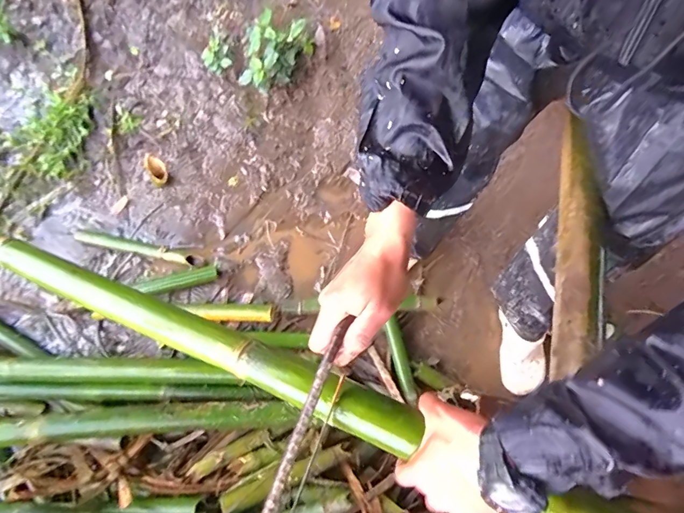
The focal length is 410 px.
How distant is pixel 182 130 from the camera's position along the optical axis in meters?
1.267

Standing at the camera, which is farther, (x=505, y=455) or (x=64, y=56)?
(x=64, y=56)

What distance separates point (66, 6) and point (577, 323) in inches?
68.66

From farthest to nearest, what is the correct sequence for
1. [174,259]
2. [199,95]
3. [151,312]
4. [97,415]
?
1. [199,95]
2. [174,259]
3. [97,415]
4. [151,312]

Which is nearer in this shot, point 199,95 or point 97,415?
point 97,415

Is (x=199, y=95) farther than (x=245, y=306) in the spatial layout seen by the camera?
Yes

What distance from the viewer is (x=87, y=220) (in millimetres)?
1188

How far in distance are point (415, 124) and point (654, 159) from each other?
358 mm

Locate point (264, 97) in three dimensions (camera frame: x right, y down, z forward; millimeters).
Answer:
(-244, -498, 1289)

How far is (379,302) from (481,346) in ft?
2.755

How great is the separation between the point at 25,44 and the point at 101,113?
37.7 centimetres

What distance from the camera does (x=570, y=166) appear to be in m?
0.638

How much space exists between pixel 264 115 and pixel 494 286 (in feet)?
2.801

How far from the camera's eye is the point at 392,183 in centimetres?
37.8

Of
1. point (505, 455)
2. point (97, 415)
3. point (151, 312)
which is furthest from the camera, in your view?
point (97, 415)

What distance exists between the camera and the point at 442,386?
1.028m

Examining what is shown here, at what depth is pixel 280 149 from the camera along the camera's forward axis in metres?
1.275

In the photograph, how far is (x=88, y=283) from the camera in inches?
22.31

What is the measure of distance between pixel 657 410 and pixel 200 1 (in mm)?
1599

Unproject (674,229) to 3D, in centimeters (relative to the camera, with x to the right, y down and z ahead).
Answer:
(47.2, -3.9, 58.4)

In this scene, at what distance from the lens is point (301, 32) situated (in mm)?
1309

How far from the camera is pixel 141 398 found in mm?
943

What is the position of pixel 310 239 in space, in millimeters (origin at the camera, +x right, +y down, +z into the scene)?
(-91, -50, 1188)
